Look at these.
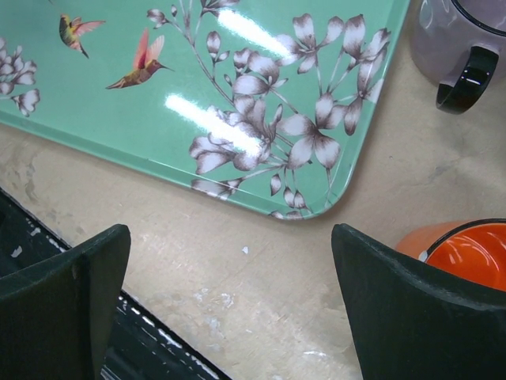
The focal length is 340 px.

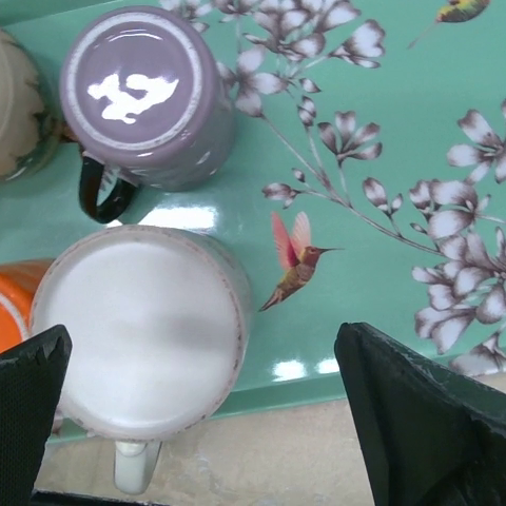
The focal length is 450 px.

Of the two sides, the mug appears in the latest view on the left.
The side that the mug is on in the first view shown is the right.
